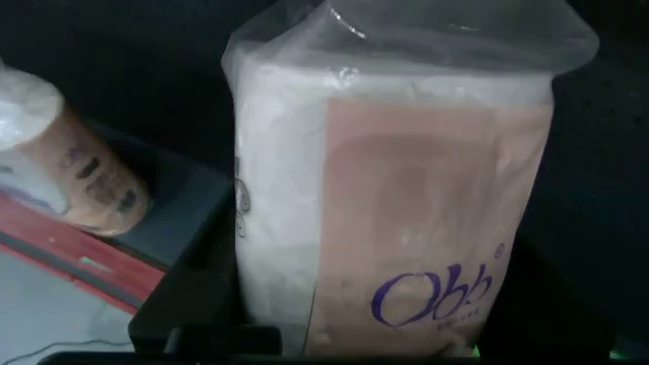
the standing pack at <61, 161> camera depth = 26.8 cm
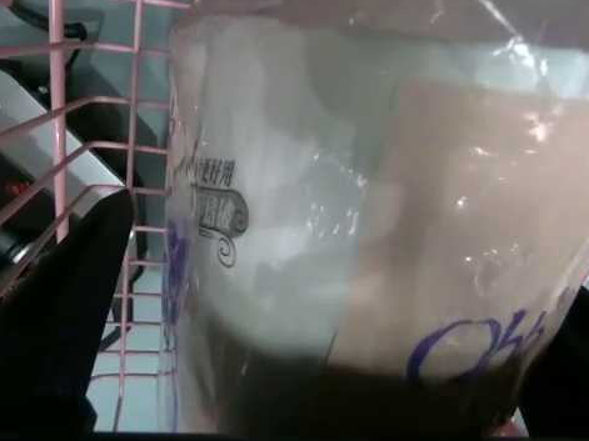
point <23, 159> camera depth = 53.2 cm
